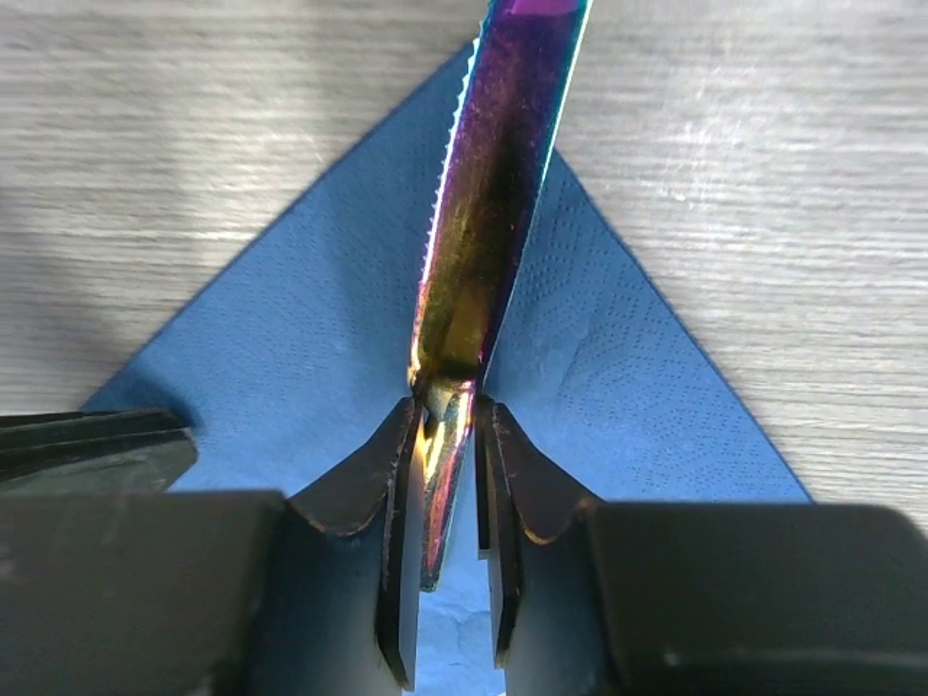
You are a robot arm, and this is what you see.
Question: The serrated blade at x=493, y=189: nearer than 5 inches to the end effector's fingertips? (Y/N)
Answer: Y

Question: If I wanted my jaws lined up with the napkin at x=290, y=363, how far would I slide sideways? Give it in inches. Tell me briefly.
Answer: Roughly 1.8 inches left.

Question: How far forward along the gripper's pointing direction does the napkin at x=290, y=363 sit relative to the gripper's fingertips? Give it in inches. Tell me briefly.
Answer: That'd be 0.5 inches.

